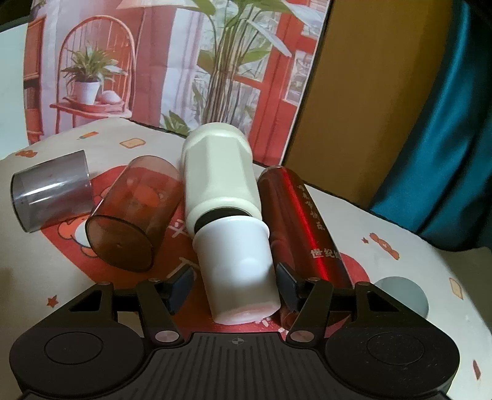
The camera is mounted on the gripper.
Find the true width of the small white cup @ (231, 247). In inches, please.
2.1

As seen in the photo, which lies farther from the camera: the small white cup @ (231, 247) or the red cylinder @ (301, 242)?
red cylinder

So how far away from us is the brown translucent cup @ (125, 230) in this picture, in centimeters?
15.3

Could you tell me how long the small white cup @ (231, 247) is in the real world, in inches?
3.2

